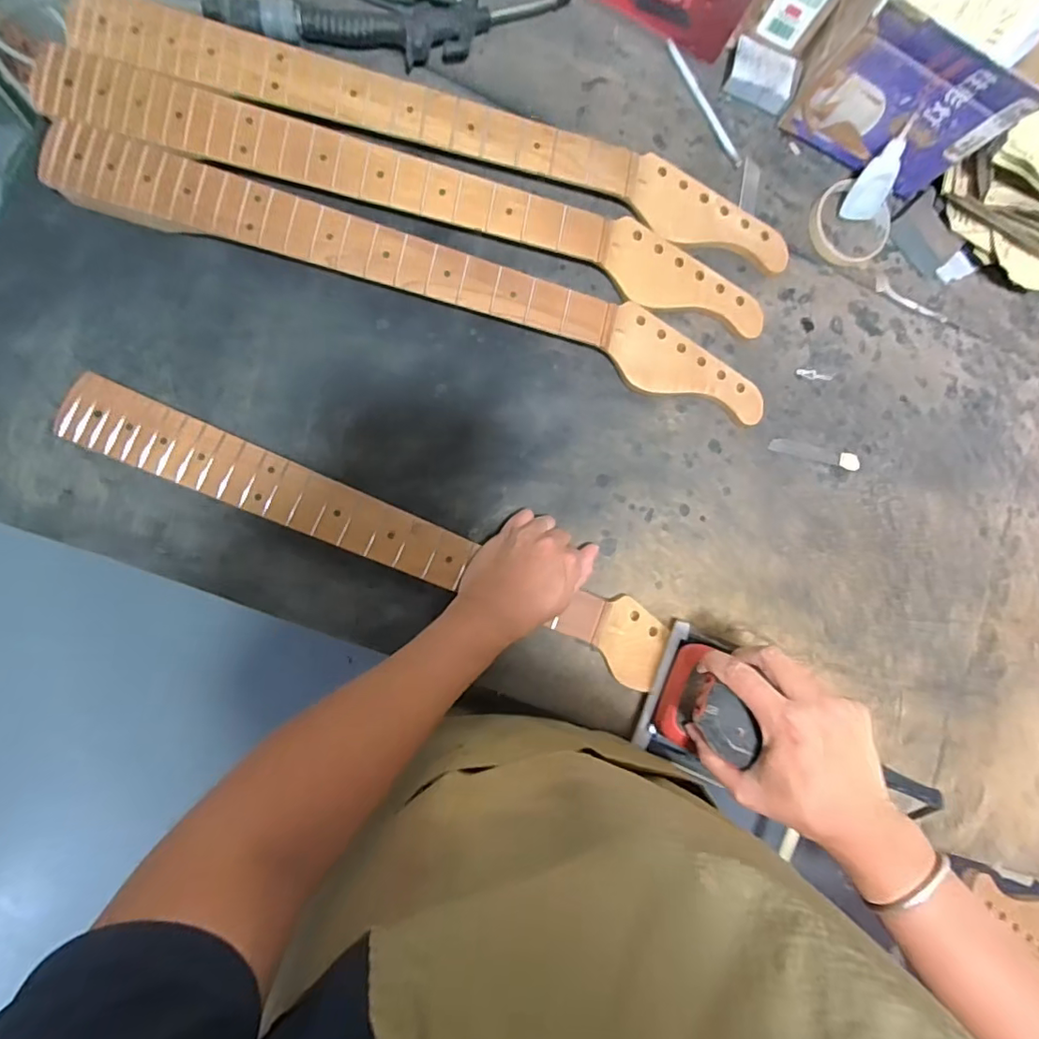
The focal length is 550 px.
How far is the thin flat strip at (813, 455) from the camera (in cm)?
58.5
